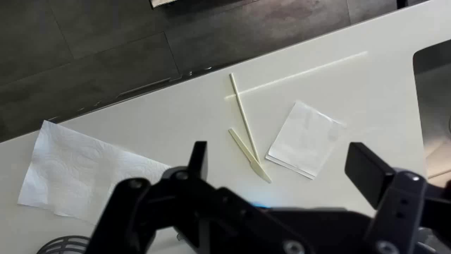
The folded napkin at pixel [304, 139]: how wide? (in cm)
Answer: Approximately 12.3 centimetres.
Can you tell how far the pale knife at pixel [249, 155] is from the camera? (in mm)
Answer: 531 millimetres.
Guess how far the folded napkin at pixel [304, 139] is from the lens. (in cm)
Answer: Its depth is about 53.5 centimetres.
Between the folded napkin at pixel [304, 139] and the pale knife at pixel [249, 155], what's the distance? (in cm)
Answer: Straight line: 11.9 centimetres.
